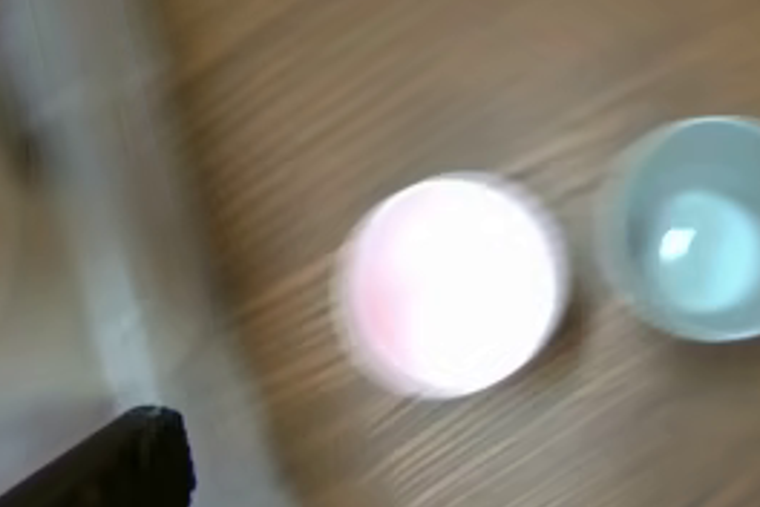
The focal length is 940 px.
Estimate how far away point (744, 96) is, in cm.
41.5
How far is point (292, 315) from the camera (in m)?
0.42
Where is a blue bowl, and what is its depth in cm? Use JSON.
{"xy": [721, 217], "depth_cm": 40.1}
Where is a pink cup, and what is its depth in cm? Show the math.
Location: (450, 275)
Edge pixels: (343, 340), (557, 233)
Size in the image = √((557 − 343)² + (340 − 233)²) = 239 px
Real size ≈ 8.5 cm
Depth = focal length × real size ÷ size in the image = 940 × 8.5 ÷ 239 = 33.4 cm
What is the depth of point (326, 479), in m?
0.40
